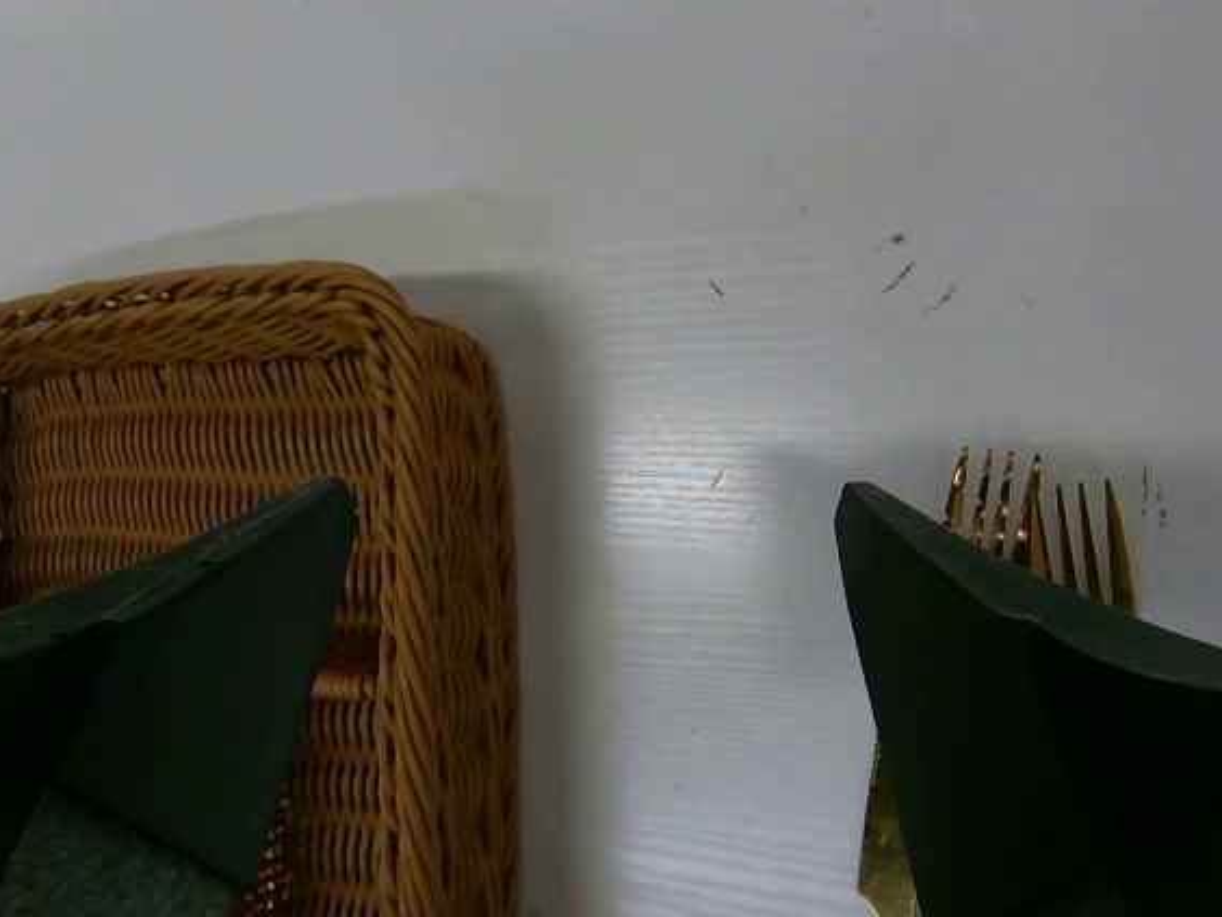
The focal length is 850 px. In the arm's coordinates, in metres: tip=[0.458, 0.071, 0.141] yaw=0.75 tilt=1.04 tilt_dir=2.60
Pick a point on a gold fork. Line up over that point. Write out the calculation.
Gold fork: pixel (887, 879)
Going straight down, the gripper lands at: (775, 492)
Error right in the image ≈ 0.031 m
Error up in the image ≈ -0.108 m
Image right, in the arm's axes = (cos(yaw), sin(yaw)) = (cos(0.75), sin(0.75)) = (0.732, 0.682)
Image up, in the arm's axes = (-sin(yaw), cos(yaw)) = (-0.682, 0.732)
Move = error right · image right + error up · image up = 0.031 · (0.732, 0.682) + (-0.108) · (-0.682, 0.732) = (0.096, -0.058) m
New position = tip + move = (0.458, 0.071) + (0.096, -0.058) = (0.554, 0.013) m
Distance to move = √(0.096² + (-0.058)²) = 0.112 m
Lined up to begin with (within 0.02 m)? 0.112 ≥ 0.02, so no
